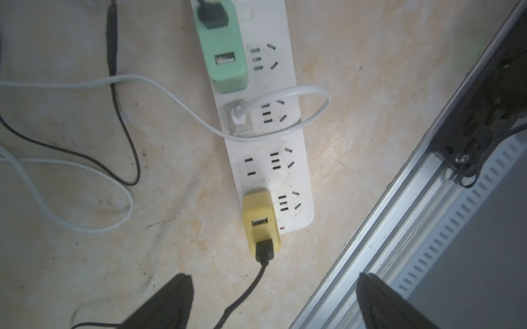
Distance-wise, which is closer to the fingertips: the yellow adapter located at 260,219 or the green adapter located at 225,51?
the yellow adapter
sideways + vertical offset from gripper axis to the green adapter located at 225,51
left by 2.5 cm, up by 9.6 cm
